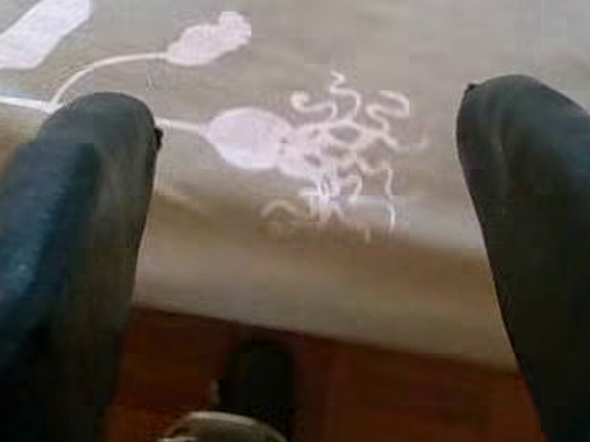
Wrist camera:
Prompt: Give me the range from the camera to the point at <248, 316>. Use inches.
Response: In this image, the depth of the point at <248, 316> is roughly 9.8 inches.

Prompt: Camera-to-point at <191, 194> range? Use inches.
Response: The depth of the point at <191, 194> is 9.2 inches.

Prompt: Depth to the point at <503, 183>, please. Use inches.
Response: Looking through the camera, the point at <503, 183> is about 3.3 inches away.

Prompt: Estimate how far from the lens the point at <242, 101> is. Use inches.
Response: In this image, the depth of the point at <242, 101> is roughly 8.9 inches.

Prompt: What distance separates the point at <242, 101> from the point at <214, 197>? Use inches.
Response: The segment joining the point at <242, 101> and the point at <214, 197> has a length of 1.4 inches.

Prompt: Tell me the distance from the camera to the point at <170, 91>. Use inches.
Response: The point at <170, 91> sits 9.0 inches from the camera.

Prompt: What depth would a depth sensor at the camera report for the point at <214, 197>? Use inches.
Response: The scene depth at the point at <214, 197> is 9.2 inches.

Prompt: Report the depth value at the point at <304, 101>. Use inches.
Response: Measured from the camera, the point at <304, 101> is 8.9 inches away.

